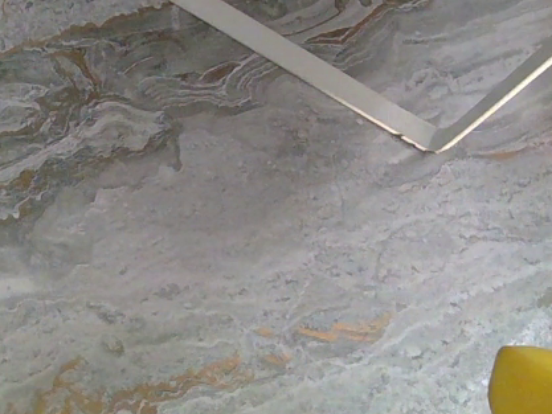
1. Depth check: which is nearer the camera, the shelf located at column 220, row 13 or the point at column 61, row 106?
point at column 61, row 106
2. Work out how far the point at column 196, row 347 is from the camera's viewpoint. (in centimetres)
17
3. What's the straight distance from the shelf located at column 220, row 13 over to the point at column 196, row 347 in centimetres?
13
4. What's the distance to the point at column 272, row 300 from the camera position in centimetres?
18
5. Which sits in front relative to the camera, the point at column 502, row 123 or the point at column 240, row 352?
point at column 240, row 352
